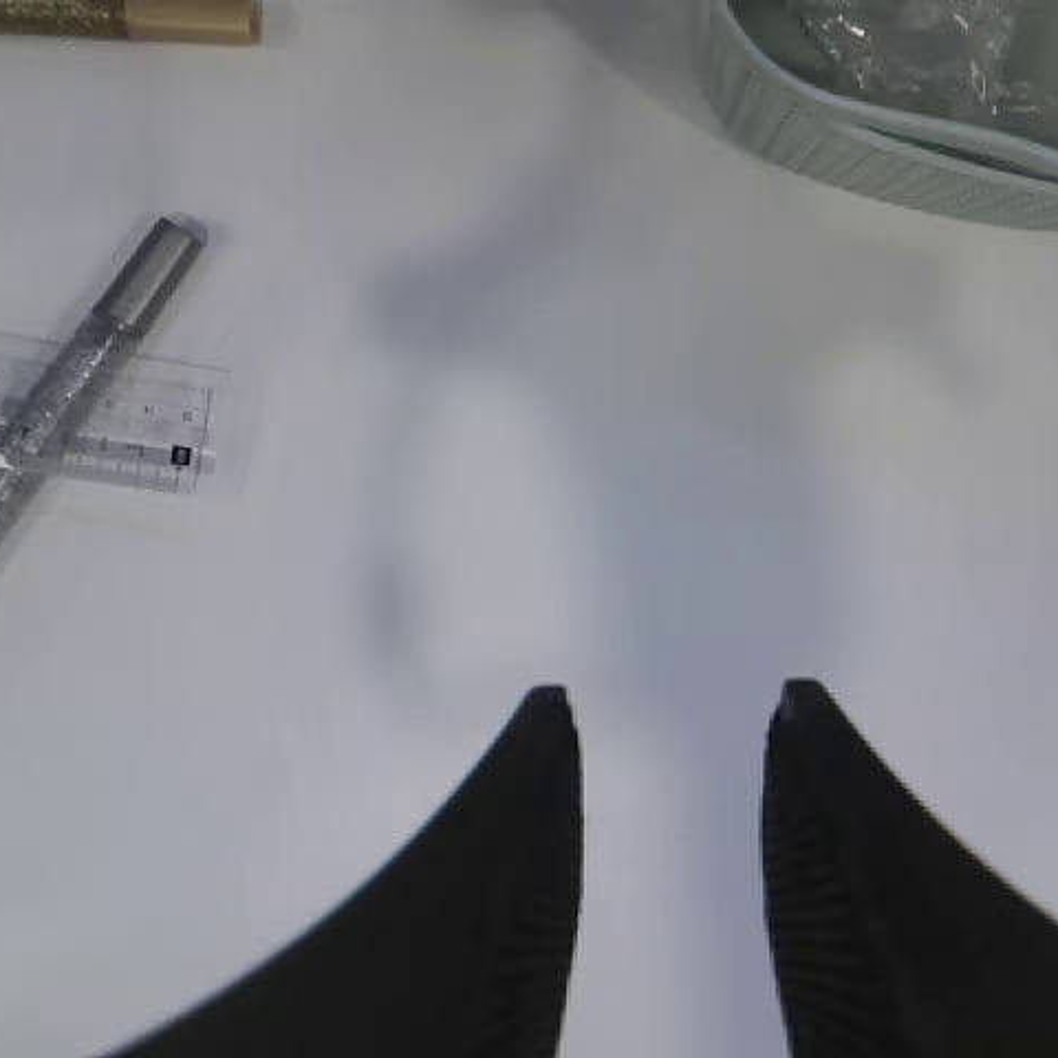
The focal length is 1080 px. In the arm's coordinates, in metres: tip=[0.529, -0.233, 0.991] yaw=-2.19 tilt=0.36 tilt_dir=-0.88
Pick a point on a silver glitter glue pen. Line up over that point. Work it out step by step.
Silver glitter glue pen: at (54, 408)
Spot straight below the gripper: (590, 524)
Offset right in the picture ≈ -0.143 m
Offset up in the picture ≈ 0.033 m
Picture right, in the arm's axes = (cos(yaw), sin(yaw)) = (cos(-2.19), sin(-2.19)) = (-0.580, -0.814)
Picture up, in the arm's axes = (-sin(yaw), cos(yaw)) = (0.814, -0.580)
Move = offset right × picture right + offset up × picture up = -0.143 × (-0.580, -0.814) + 0.033 × (0.814, -0.580) = (0.110, 0.097) m
New position = tip + move = (0.529, -0.233) + (0.110, 0.097) = (0.639, -0.136) m
Length of the move = √(0.110² + 0.097²) = 0.147 m
Already lined up (within 0.02 m)? 0.147 ≥ 0.02, so no
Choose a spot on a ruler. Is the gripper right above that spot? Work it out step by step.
Ruler: at (148, 435)
Spot straight below the gripper: (590, 524)
Offset right in the picture ≈ -0.122 m
Offset up in the picture ≈ 0.026 m
Picture right, in the arm's axes = (cos(yaw), sin(yaw)) = (cos(-2.19), sin(-2.19)) = (-0.580, -0.814)
Picture up, in the arm's axes = (-sin(yaw), cos(yaw)) = (0.814, -0.580)
Move = offset right × picture right + offset up × picture up = -0.122 × (-0.580, -0.814) + 0.026 × (0.814, -0.580) = (0.092, 0.084) m
New position = tip + move = (0.529, -0.233) + (0.092, 0.084) = (0.621, -0.149) m
Length of the move = √(0.092² + 0.084²) = 0.125 m
Lined up (within 0.02 m)? 0.125 ≥ 0.02, so no
